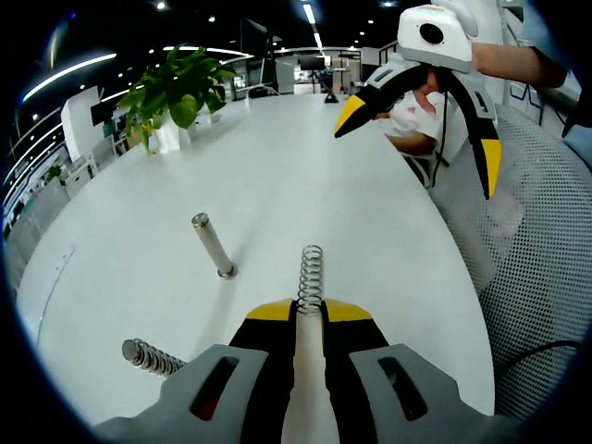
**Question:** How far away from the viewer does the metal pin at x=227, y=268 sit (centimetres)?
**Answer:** 14.0 centimetres.

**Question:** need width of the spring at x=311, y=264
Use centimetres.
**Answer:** 1.6 centimetres.

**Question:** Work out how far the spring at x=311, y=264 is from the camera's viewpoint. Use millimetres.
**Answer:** 151 millimetres.

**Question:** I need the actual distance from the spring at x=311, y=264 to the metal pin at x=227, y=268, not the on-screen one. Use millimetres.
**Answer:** 66 millimetres.

